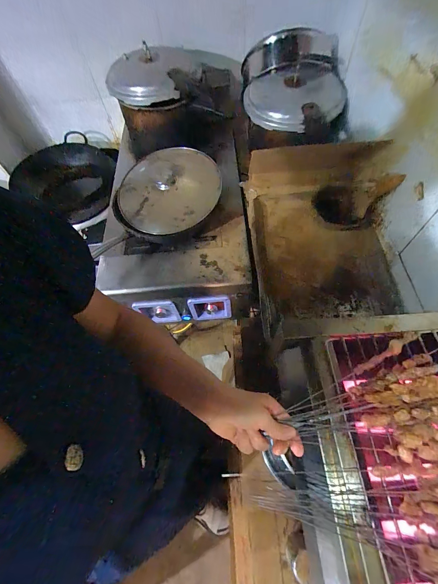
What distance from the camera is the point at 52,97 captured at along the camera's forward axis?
114.8cm

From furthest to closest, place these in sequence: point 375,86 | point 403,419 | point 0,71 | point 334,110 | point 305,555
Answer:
point 0,71 > point 334,110 > point 375,86 > point 305,555 > point 403,419

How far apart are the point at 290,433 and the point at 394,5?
88.6 cm

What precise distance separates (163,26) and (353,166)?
2.801ft

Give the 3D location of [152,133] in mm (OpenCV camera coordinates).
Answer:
(-223, -529, 898)

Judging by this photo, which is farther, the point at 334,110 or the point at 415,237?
the point at 334,110

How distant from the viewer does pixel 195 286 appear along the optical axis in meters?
0.76

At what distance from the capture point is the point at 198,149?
0.84m

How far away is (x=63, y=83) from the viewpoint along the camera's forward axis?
1122mm

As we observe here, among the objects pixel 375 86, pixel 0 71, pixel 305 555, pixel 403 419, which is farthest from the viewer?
pixel 0 71

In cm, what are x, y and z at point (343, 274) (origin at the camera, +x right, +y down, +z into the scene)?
(34.2, -4.9, 74.0)

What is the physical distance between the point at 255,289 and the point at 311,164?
0.39 metres

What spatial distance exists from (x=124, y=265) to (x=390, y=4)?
887 mm

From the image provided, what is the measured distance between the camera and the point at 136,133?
944mm

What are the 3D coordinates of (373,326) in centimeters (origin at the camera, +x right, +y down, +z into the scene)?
(26.3, 5.9, 45.8)

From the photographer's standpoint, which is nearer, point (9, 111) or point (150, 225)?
point (150, 225)

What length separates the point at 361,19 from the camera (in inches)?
25.28

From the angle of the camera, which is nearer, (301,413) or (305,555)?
(301,413)

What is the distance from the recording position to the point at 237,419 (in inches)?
13.56

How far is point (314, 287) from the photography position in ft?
2.46

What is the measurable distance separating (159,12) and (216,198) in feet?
2.48

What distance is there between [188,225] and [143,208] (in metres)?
0.13

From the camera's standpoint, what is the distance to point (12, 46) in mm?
1045
